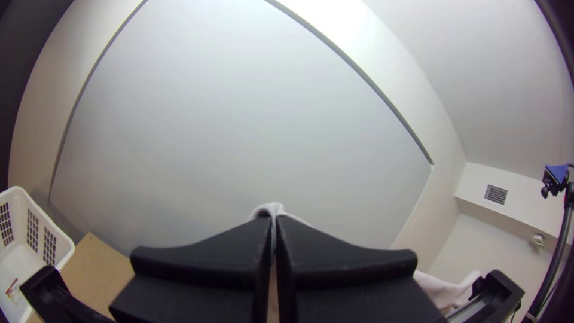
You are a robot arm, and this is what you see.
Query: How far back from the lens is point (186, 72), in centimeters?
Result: Approx. 69.6 cm
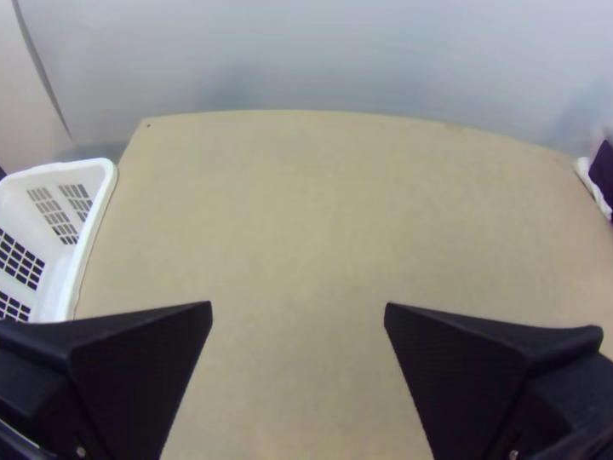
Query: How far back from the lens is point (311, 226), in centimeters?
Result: Approx. 35.5 cm
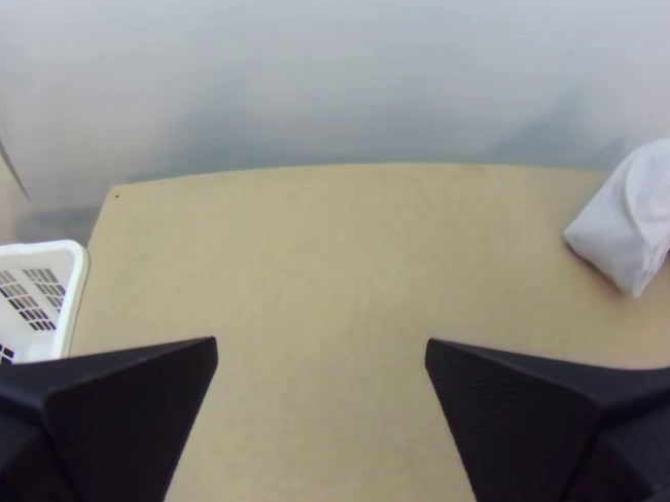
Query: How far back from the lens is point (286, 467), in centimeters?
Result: Approx. 28.2 cm
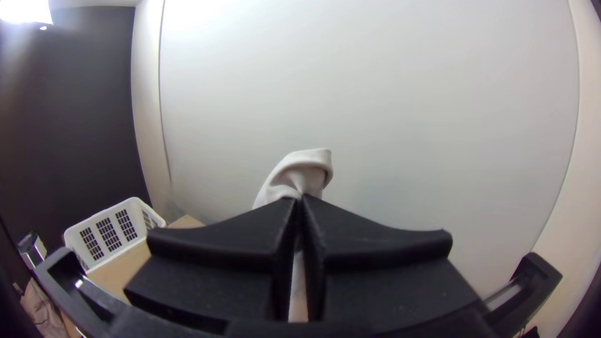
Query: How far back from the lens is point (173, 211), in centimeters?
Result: Approx. 127.1 cm
